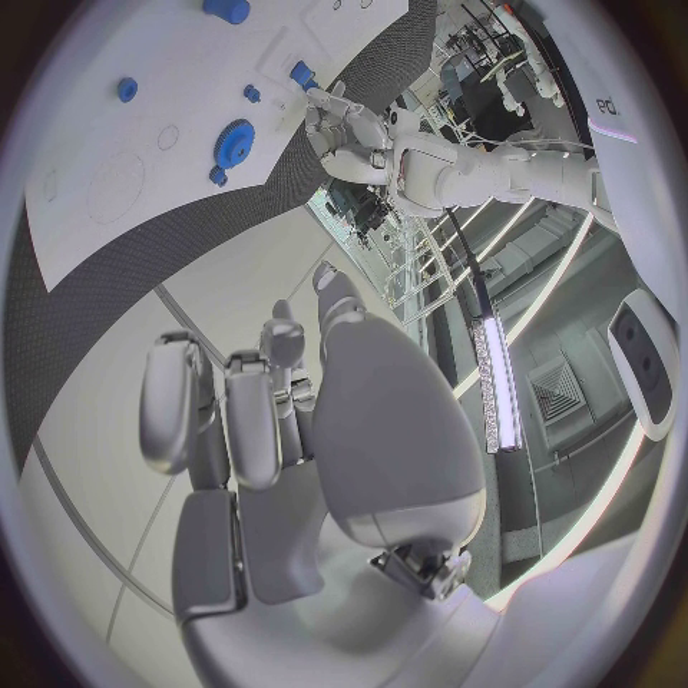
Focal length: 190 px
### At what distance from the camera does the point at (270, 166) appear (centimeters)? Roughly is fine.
Its depth is about 32 centimeters.

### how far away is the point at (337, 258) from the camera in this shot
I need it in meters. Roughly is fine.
1.38 meters, roughly.

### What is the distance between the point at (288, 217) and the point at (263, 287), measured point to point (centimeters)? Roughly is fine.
My estimate is 45 centimeters.

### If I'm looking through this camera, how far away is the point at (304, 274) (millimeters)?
Roughly 1273 millimeters from the viewpoint.

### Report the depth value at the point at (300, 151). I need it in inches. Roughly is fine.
Approximately 14 inches.

